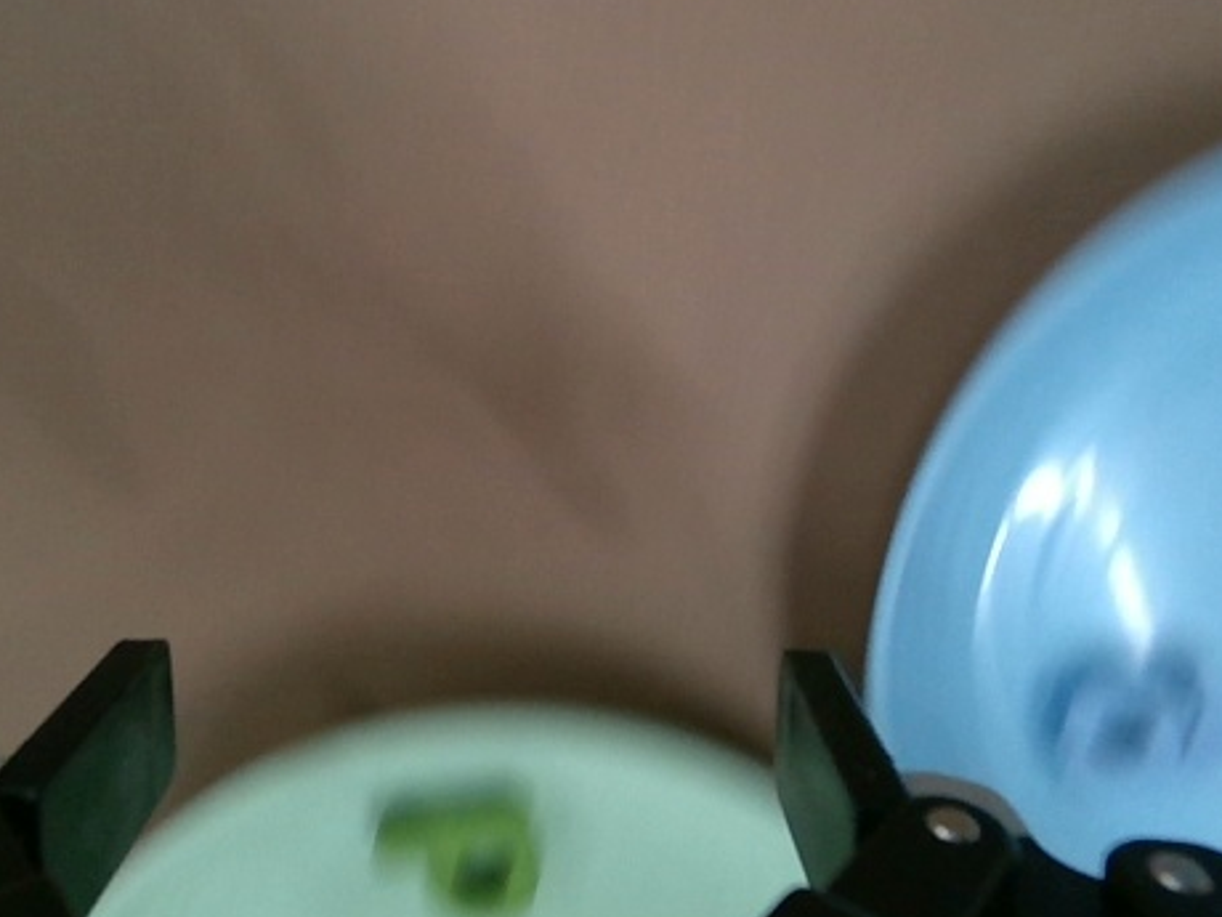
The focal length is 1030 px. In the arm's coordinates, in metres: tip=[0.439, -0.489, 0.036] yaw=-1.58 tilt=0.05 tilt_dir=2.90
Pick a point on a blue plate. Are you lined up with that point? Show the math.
Blue plate: pixel (1127, 631)
Where the gripper would land: (493, 590)
Error right in the image ≈ 0.126 m
Error up in the image ≈ -0.010 m
Image right, in the arm's axes = (cos(yaw), sin(yaw)) = (cos(-1.58), sin(-1.58)) = (-0.009, -1.000)
Image up, in the arm's axes = (-sin(yaw), cos(yaw)) = (1.000, -0.009)
Move = error right × image right + error up × image up = 0.126 × (-0.009, -1.000) + (-0.010) × (1.000, -0.009) = (-0.011, -0.126) m
Target = tip + move = (0.439, -0.489) + (-0.011, -0.126) = (0.428, -0.615) m
Length of the move = √((-0.011)² + (-0.126)²) = 0.126 m
Lined up (within 0.02 m)? 0.126 ≥ 0.02, so no
